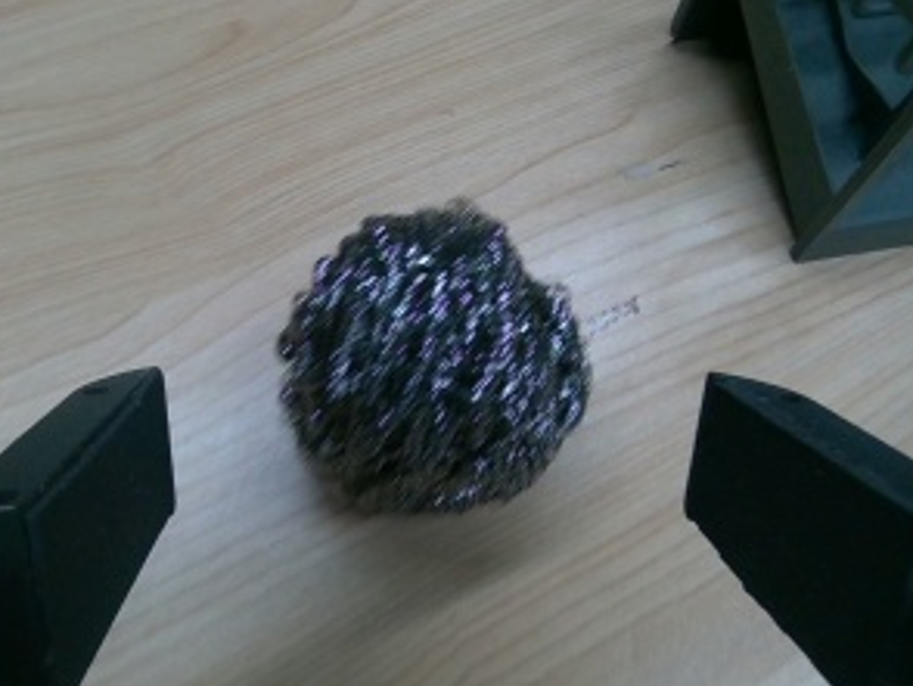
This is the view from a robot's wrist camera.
To fit around the scouring ball seen at (433, 346), the fingers should spread 5.6 centimeters.
Measured from the camera, the scouring ball seen at (433, 346) is 11.3 centimeters away.
